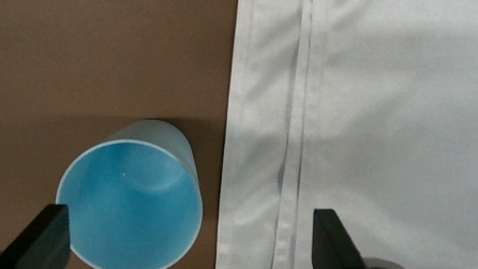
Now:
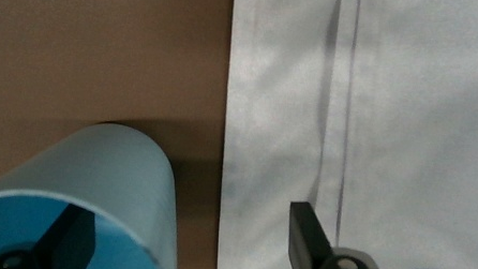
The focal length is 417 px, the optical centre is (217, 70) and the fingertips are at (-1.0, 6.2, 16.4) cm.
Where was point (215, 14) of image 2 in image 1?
[222, 52]
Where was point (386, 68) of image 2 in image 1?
[327, 88]
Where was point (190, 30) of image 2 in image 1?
[206, 61]
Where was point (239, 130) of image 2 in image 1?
[235, 126]
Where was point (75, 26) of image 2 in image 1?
[131, 56]
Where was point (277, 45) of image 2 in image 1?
[260, 72]
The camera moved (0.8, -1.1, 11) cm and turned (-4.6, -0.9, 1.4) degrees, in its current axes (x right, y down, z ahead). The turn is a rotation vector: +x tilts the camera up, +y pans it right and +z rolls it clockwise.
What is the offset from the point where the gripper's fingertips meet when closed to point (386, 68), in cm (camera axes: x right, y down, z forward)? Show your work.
Match in image 1: (327, 88)
Lens distortion: small
With the camera's turn undone = (327, 88) rotated by (4.6, 0.9, -1.4) degrees = (334, 52)
Parallax in x = 334 - 386 = -52 px
Pixels from centre = 334 - 217 = 117 px
Depth = (focal length × move right - pixels from centre × move ahead) / parallax = (417 × 0.8 - 117 × 11) / (-52) = (333.6 - 1287) / (-52) = -953.4 / (-52) = 18.3 cm
Right of the camera = (x - centre x) × depth / focal length = (386 - 217) × 18.3 / 417 = 7.4 cm
Down from the camera = (y - centre y) × depth / focal length = (68 - 70) × 18.3 / 417 = -0.1 cm
Offset = (right, down, depth) - fingertips = (7.4, -0.1, 18.3) - (-1.0, 6.2, 16.4) = (8.4, -6.3, 1.9) cm
Would closing now pinch that exact spot? no
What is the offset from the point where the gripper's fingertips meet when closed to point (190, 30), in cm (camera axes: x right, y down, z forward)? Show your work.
Match in image 1: (206, 61)
Lens distortion: small
With the camera's turn undone = (206, 61) rotated by (4.6, 0.9, -1.4) degrees = (212, 28)
Parallax in x = 212 - 190 = 22 px
Pixels from centre = 212 - 217 = -5 px
Depth = (focal length × move right - pixels from centre × move ahead) / parallax = (417 × 0.8 - (-5) × 11) / 22 = (333.6 - (-55)) / 22 = 388.6 / 22 = 17.7 cm
Right of the camera = (x - centre x) × depth / focal length = (190 - 217) × 17.7 / 417 = -1.1 cm
Down from the camera = (y - centre y) × depth / focal length = (30 - 70) × 17.7 / 417 = -1.7 cm
Offset = (right, down, depth) - fingertips = (-1.1, -1.7, 17.7) - (-1.0, 6.2, 16.4) = (-0.1, -7.9, 1.3) cm
Would closing now pinch that exact spot? no
